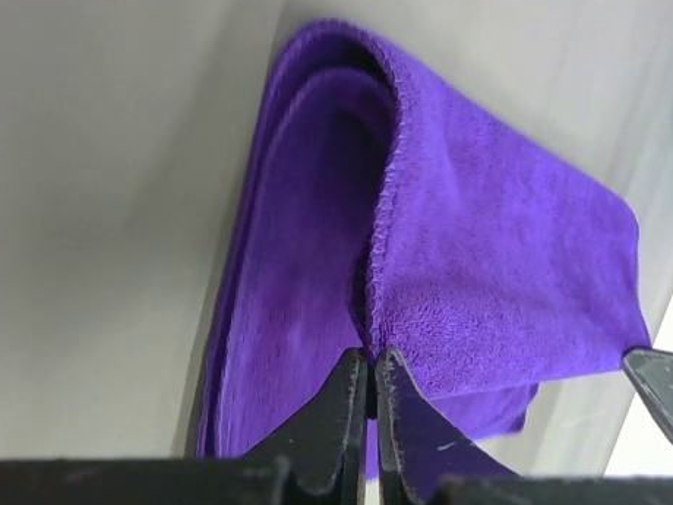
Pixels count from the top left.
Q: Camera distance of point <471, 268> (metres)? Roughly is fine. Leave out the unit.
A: 0.20
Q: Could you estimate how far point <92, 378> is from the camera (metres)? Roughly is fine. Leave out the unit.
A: 0.16
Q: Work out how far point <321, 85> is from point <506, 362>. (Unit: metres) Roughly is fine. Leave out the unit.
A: 0.12
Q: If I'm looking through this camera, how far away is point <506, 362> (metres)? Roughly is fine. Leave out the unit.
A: 0.21
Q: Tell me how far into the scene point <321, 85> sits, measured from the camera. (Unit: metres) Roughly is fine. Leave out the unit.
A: 0.18
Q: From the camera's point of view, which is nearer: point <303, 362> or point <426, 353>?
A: point <426, 353>
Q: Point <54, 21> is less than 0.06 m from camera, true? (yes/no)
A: no
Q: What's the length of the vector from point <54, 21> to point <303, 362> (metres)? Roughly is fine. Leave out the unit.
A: 0.13
